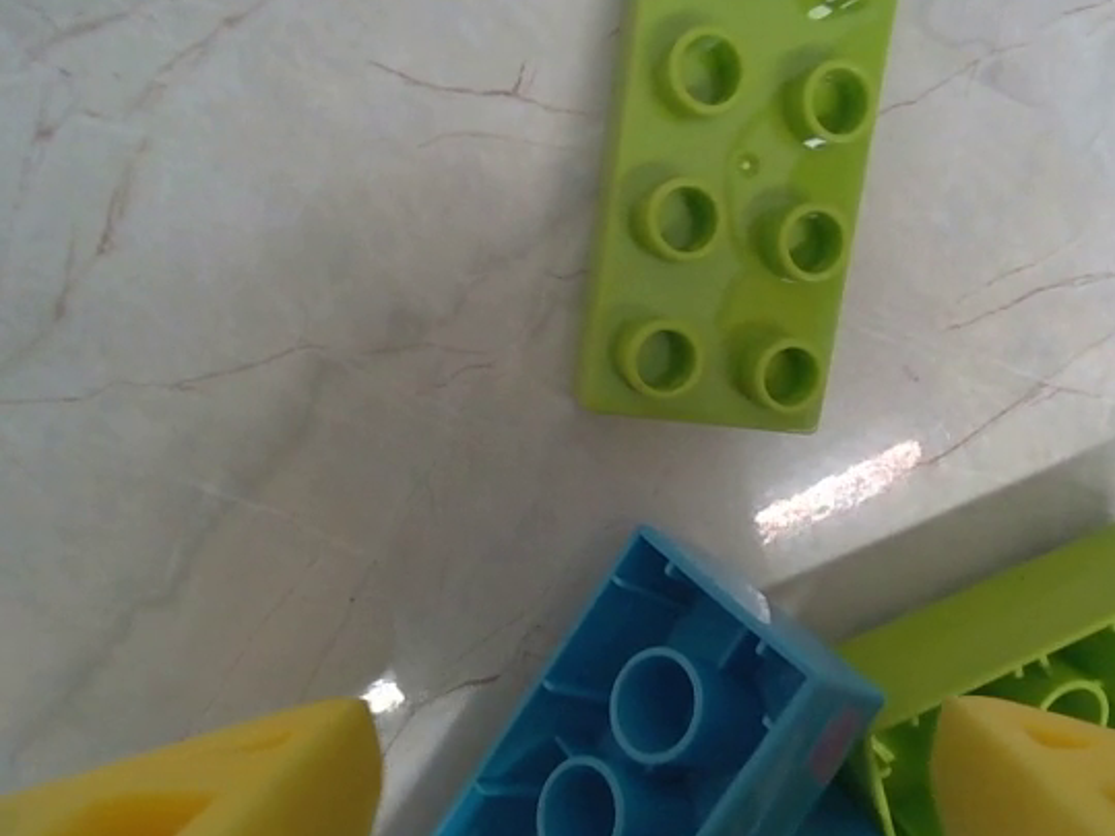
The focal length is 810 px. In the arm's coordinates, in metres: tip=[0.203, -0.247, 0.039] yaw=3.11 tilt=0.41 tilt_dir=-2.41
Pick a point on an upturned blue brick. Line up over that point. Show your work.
Upturned blue brick: at (661, 760)
Spot straight below the gripper: (656, 740)
Error right in the image ~ 0.000 m
Error up in the image ~ 0.000 m
Image right, in the arm's axes = (cos(yaw), sin(yaw)) = (cos(3.11), sin(3.11)) = (-1.000, 0.032)
Image up, in the arm's axes = (-sin(yaw), cos(yaw)) = (-0.032, -1.000)
Move = error right * image right + error up * image up = 0.000 * (-1.000, 0.032) + 0.000 * (-0.032, -1.000) = (0.000, 0.000) m
Target = tip + move = (0.203, -0.247) + (0.000, 0.000) = (0.203, -0.247) m
Distance to move = sqrt(0.000**2 + 0.000**2) = 0.000 m
Lined up to begin with (within 0.02 m)? 0.000 < 0.02, so yes
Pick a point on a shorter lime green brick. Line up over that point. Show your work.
Shorter lime green brick: at (1064, 638)
Spot straight below the gripper: (656, 740)
Error right in the image ~ 0.057 m
Error up in the image ~ 0.006 m
Image right, in the arm's axes = (cos(yaw), sin(yaw)) = (cos(3.11), sin(3.11)) = (-1.000, 0.032)
Image up, in the arm's axes = (-sin(yaw), cos(yaw)) = (-0.032, -1.000)
Move = error right * image right + error up * image up = 0.057 * (-1.000, 0.032) + 0.006 * (-0.032, -1.000) = (-0.057, -0.004) m
Target = tip + move = (0.203, -0.247) + (-0.057, -0.004) = (0.146, -0.251) m
Distance to move = sqrt((-0.057)**2 + (-0.004)**2) = 0.057 m
Lined up to begin with (within 0.02 m)? 0.057 >= 0.02, so no
